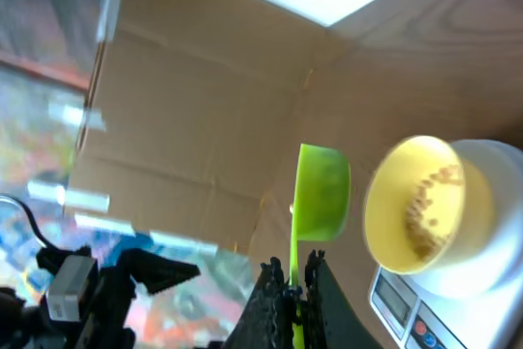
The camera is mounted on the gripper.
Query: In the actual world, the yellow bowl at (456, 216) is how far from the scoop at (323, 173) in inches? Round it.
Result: 6
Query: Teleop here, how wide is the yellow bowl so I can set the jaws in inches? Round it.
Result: 5
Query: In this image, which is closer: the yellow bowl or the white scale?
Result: yellow bowl
